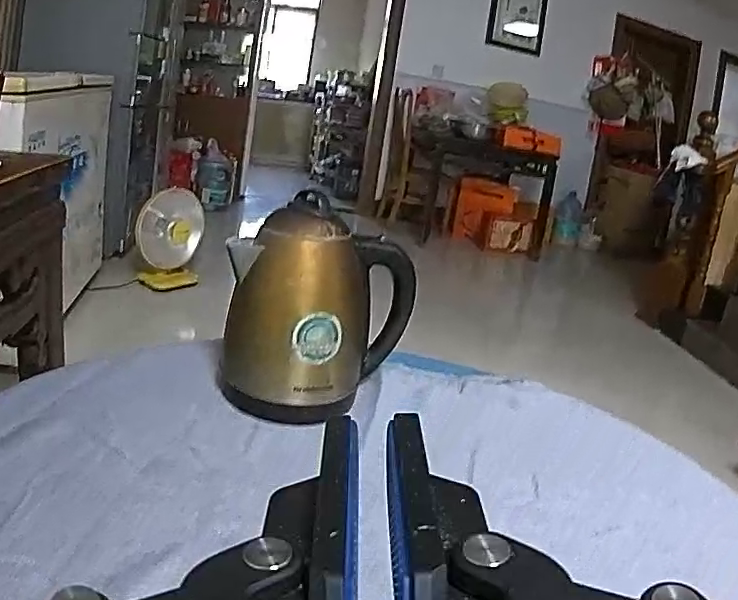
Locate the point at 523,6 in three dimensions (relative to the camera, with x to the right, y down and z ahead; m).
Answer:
(1.291, -2.417, 4.567)

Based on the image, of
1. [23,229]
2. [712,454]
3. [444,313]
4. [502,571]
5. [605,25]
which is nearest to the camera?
[502,571]

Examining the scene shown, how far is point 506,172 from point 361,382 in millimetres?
4098

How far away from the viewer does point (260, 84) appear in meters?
4.819

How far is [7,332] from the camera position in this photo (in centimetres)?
72.4

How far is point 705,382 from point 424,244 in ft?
7.050

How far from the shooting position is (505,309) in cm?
317.3

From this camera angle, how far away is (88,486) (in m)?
0.481

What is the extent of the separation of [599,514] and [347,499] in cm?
54.8

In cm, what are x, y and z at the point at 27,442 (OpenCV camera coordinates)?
(-32.6, 14.0, 51.4)

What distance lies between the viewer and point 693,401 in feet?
7.819

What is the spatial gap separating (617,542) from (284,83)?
15.858 feet

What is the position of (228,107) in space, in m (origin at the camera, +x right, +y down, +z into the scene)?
(-1.084, -1.480, 4.500)

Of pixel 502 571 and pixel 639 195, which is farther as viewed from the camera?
pixel 639 195

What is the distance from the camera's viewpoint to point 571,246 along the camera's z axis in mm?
4949

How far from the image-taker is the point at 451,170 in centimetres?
460.2

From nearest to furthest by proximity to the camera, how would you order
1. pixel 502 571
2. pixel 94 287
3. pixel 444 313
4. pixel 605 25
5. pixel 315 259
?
pixel 502 571
pixel 315 259
pixel 94 287
pixel 444 313
pixel 605 25

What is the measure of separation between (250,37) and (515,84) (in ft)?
7.134

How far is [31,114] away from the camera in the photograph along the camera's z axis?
151.5 centimetres

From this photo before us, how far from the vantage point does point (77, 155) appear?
2.067 metres

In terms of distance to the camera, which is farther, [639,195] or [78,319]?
[639,195]

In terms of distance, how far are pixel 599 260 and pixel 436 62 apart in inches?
81.26
